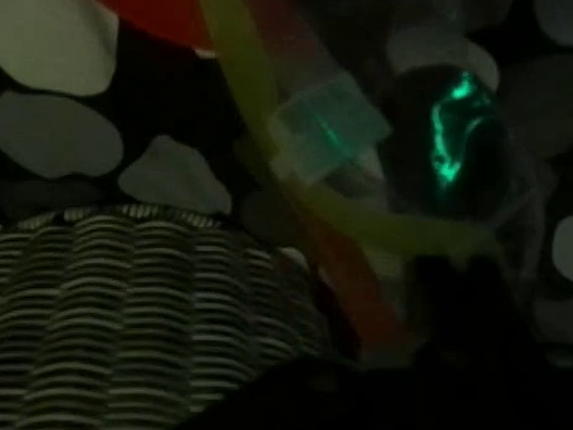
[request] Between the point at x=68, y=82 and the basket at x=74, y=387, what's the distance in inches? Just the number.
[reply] 4.3
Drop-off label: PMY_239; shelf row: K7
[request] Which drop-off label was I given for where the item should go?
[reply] The drop-off label is PMY_239.
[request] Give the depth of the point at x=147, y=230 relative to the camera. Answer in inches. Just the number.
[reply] 14.7
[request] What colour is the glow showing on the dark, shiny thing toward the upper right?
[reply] The glow is bright green with a slightly teal tint.
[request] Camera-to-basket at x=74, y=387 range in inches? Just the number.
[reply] 12.1
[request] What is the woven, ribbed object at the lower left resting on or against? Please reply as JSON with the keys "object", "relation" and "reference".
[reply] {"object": "woven ribbed object", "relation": "on", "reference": "dark fabric-like surface with pale rounded spots"}
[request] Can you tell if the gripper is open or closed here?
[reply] No, it's too dark to tell whether the gripper is open or closed.
